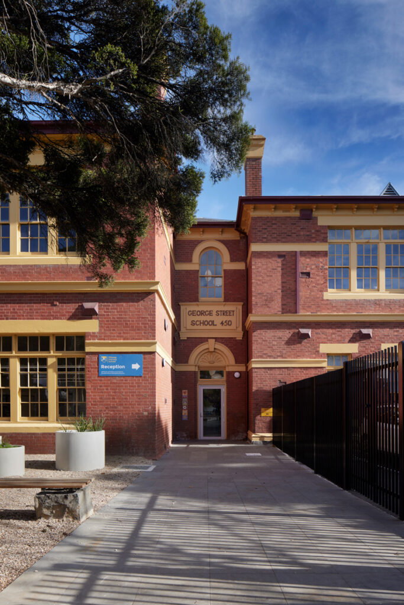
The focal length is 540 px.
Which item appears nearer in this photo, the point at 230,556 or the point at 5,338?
the point at 230,556

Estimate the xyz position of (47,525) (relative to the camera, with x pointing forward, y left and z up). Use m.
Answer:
(7.04, 2.01, -2.90)

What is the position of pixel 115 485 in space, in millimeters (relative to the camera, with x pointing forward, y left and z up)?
(10266, 1638, -3472)

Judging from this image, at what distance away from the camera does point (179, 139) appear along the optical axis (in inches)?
347

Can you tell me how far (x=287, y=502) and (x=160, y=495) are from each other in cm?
213

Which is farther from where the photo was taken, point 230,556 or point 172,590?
point 230,556

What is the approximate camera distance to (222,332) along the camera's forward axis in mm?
22578

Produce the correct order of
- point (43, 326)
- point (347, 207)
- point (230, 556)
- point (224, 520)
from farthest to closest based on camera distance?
1. point (347, 207)
2. point (43, 326)
3. point (224, 520)
4. point (230, 556)

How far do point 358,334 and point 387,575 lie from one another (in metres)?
15.0

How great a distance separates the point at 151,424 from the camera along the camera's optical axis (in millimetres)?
14078

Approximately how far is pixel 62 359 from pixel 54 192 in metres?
6.66

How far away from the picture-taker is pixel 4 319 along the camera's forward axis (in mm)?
14547

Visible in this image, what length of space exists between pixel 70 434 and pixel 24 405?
3180 millimetres

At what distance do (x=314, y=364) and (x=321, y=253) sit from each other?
404 cm

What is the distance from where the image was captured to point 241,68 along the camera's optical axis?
28.4ft

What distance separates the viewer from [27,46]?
295 inches

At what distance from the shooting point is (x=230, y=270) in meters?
22.8

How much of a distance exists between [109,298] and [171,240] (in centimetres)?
737

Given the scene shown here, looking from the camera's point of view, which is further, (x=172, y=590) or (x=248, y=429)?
(x=248, y=429)

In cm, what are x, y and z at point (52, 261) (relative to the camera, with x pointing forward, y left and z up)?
(1460, 402, 111)

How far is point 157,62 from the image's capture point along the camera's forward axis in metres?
8.55

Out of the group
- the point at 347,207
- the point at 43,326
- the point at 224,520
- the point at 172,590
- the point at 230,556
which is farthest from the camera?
the point at 347,207

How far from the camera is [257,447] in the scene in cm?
1830
